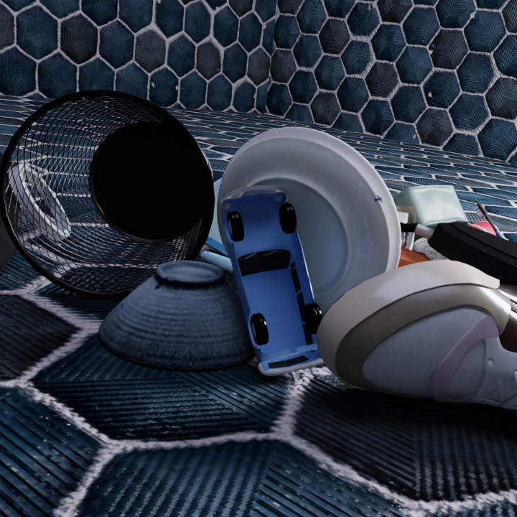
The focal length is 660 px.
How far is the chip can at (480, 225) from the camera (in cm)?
90.4
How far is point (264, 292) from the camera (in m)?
0.491
